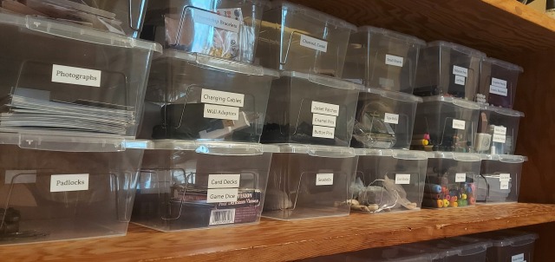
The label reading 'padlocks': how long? about 46 mm
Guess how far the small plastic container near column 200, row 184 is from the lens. about 1084 mm
